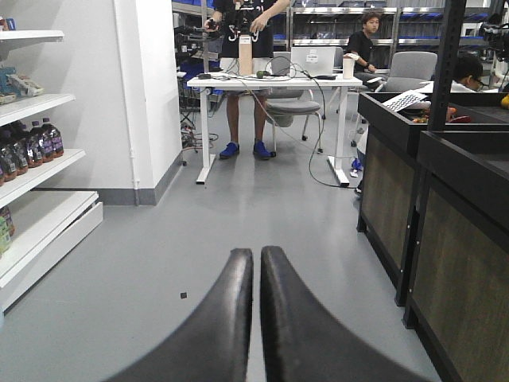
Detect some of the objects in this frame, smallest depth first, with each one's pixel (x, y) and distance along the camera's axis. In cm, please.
1. black storage bin: [457, 301]; 110.8 cm
2. white shelf: [24, 107]; 175.2 cm
3. white shelf: [39, 173]; 183.9 cm
4. white shelf: [39, 217]; 198.1 cm
5. dark soda bottle: [55, 134]; 202.3 cm
6. white cup: [348, 64]; 278.9 cm
7. white table: [219, 80]; 284.3 cm
8. silver laptop: [316, 60]; 291.1 cm
9. blue shoe: [259, 150]; 349.8 cm
10. blue shoe: [231, 150]; 353.9 cm

